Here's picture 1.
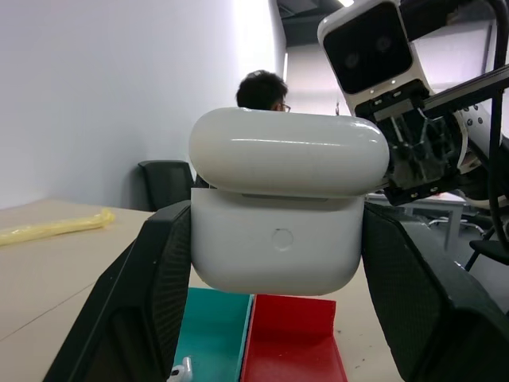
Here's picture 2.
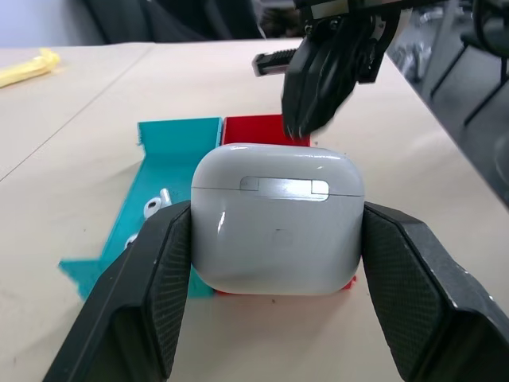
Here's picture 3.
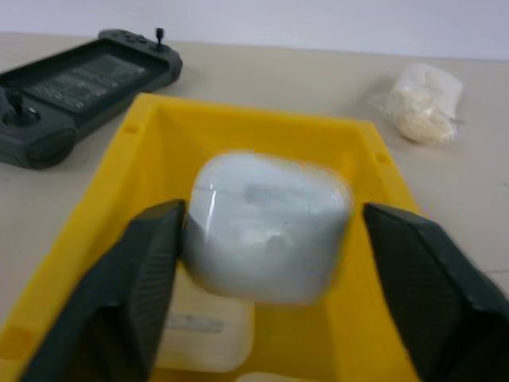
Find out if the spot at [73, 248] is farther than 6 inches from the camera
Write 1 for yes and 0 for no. 0
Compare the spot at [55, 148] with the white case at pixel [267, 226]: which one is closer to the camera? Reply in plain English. That's the white case at pixel [267, 226].
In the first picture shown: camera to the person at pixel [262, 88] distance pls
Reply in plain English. Around 45.3 inches.
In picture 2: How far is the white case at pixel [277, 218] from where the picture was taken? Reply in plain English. I'd estimate 3.5 inches.
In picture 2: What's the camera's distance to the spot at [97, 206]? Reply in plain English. About 9.8 inches from the camera.
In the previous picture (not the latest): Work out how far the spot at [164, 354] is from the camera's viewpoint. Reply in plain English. Roughly 2.6 inches.
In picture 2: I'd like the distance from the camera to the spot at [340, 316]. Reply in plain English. I'd estimate 6.1 inches.
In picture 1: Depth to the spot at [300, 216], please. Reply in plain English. The camera is 3.5 inches from the spot at [300, 216].
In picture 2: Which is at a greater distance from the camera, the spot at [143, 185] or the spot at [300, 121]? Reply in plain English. The spot at [143, 185] is farther.
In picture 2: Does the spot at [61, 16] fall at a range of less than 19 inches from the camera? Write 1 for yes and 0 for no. 0
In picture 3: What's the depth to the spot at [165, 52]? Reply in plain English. About 13.0 inches from the camera.
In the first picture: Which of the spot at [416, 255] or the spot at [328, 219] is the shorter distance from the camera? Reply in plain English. Pretty sure it's the spot at [416, 255].
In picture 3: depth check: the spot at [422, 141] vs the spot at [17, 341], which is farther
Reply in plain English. The spot at [422, 141] is further away.
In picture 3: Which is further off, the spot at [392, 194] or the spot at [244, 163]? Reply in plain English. The spot at [392, 194] is more distant.
